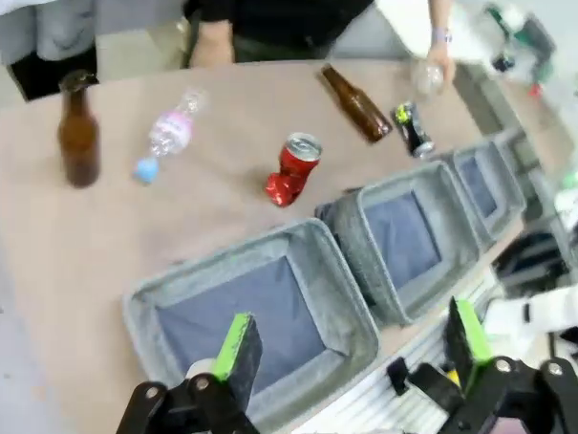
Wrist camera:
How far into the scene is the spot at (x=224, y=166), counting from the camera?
about 53 centimeters
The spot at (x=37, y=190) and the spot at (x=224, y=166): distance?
about 29 centimeters
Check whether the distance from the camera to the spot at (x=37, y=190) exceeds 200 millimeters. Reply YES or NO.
YES
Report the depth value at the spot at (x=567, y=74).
about 189 centimeters
